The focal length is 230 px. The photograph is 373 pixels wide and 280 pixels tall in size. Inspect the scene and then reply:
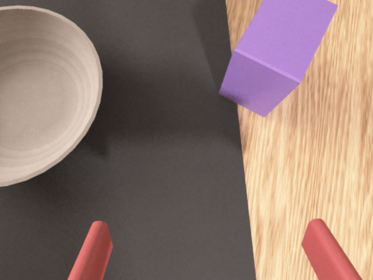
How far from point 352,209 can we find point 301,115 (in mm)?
88

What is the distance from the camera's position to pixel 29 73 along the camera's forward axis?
0.700ft

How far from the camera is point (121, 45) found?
22.6 cm

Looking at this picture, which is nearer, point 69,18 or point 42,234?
point 42,234

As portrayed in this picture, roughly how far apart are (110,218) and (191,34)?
0.604 ft

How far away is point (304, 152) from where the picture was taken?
205mm

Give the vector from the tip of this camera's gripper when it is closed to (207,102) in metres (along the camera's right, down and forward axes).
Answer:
(0.007, -0.087, 0.084)

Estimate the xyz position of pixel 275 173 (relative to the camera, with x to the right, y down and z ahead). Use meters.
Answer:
(0.077, 0.029, 0.200)

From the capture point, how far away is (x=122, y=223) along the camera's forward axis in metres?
0.189

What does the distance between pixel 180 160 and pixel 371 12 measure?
24.7 centimetres

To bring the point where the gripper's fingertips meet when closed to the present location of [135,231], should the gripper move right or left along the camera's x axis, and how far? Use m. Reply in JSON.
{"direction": "left", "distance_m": 0.052}

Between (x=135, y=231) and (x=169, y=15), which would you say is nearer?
(x=135, y=231)

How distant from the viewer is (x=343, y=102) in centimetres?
21.6

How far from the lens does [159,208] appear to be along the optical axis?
19.2 centimetres

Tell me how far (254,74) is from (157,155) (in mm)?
101

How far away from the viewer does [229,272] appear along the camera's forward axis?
182 mm

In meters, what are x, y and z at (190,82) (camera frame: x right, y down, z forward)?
(0.004, -0.054, 0.218)

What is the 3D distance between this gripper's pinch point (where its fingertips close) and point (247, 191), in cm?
7.9

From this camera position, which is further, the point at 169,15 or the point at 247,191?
the point at 169,15

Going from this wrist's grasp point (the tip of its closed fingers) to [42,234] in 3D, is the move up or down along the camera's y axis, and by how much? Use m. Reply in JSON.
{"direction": "down", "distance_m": 0.023}

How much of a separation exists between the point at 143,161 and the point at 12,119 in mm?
120

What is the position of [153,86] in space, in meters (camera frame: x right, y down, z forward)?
(-0.031, -0.049, 0.216)

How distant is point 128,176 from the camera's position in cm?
19.7

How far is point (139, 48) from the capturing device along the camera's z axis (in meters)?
0.225

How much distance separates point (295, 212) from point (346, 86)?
129mm
